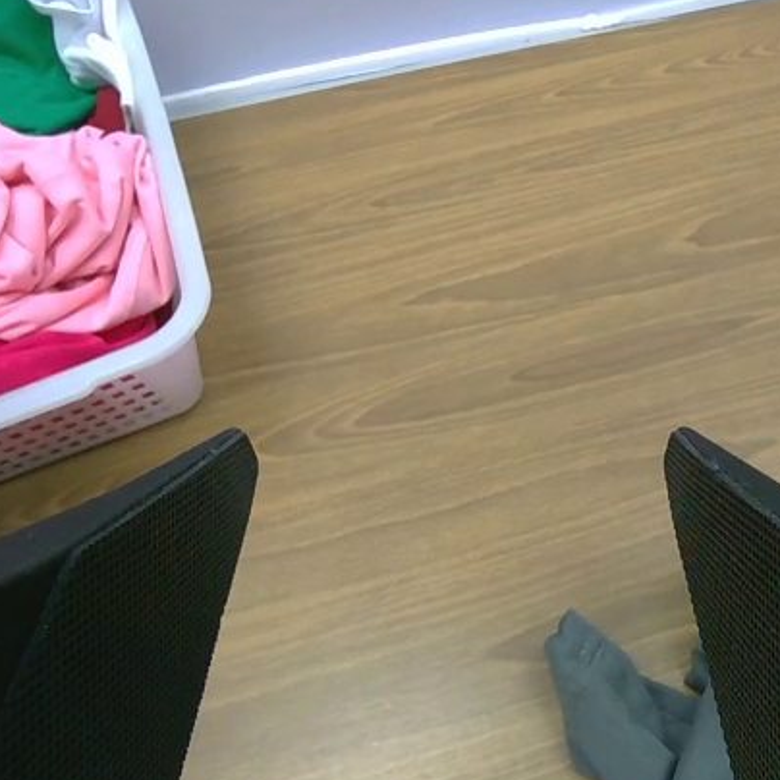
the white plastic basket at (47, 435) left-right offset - Left: 22.2 cm.
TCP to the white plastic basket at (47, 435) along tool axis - 13.6 cm.
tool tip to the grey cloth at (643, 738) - 23.3 cm.
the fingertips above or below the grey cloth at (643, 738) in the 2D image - Above.
